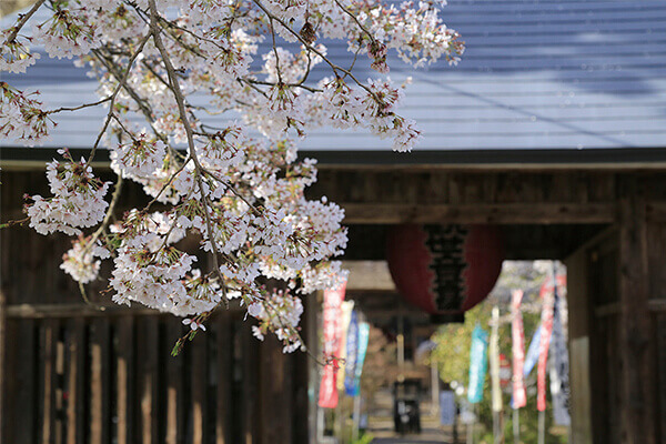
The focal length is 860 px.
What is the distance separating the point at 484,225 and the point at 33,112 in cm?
447

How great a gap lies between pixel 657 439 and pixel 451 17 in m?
3.60

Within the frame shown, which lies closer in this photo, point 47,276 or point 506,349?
point 47,276

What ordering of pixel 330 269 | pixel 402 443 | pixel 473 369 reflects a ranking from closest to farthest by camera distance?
pixel 330 269
pixel 473 369
pixel 402 443

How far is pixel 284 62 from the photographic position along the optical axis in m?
4.77

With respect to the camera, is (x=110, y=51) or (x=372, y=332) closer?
(x=110, y=51)

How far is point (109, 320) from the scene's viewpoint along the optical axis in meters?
6.40

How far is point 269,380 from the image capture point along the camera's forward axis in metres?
6.20

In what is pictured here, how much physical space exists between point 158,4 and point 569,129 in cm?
348

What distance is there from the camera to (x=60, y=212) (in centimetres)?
280

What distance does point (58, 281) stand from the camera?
6352 millimetres

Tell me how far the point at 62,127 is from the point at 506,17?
141 inches

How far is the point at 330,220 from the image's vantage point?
4.02m

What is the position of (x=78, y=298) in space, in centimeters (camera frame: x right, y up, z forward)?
(-187, -56, 631)

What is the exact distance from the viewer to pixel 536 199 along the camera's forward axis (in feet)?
21.0

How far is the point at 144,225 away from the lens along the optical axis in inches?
112

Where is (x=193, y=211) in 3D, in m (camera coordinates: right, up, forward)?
(-0.45, 0.03, 2.77)

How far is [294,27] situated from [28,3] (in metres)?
2.77

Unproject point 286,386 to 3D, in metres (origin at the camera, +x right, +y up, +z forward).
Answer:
(-0.33, -1.20, 6.25)

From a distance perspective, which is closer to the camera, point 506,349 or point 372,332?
point 506,349

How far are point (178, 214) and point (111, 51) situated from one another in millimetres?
2018

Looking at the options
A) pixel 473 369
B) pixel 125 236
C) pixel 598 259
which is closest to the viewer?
pixel 125 236

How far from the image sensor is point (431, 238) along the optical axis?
6703 millimetres
